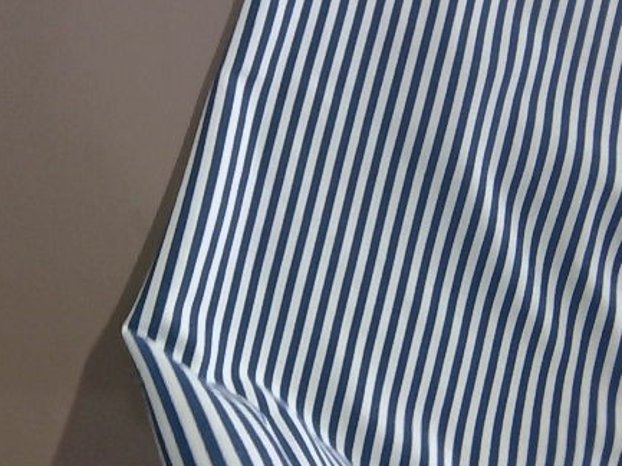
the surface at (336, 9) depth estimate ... 9.7 inches
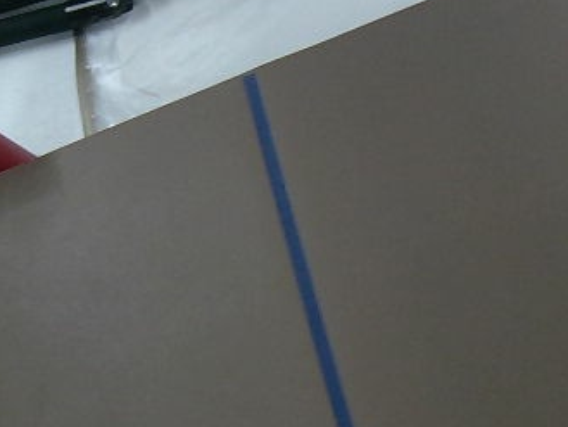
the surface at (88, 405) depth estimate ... 20.9 inches
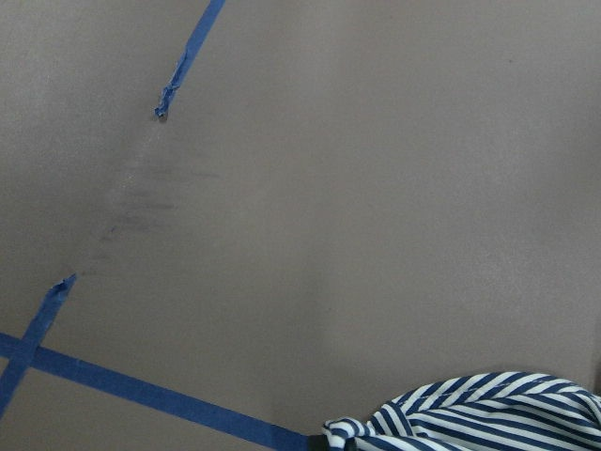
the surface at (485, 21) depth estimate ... 12.7 inches
